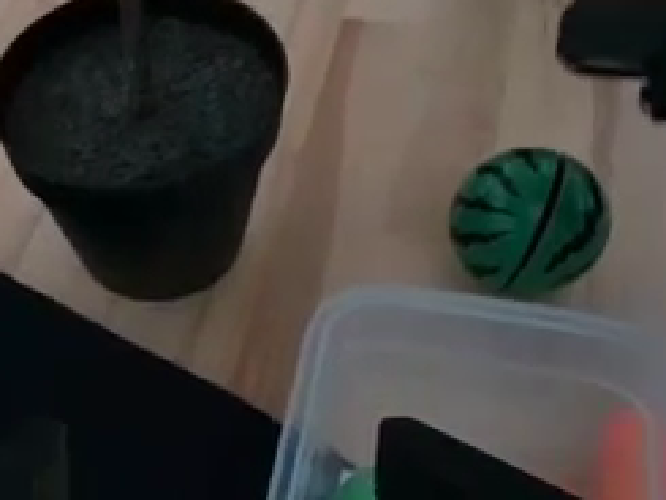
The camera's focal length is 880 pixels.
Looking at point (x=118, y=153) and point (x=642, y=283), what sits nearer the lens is point (x=118, y=153).
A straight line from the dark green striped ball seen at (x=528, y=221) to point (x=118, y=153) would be 0.170 m long.
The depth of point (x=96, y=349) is 0.382 m.
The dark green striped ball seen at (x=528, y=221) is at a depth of 0.385 m.
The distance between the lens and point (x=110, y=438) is 0.357 m.
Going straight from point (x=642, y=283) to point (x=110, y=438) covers 0.253 m.
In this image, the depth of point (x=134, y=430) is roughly 0.360 m.
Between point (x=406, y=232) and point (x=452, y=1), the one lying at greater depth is point (x=452, y=1).
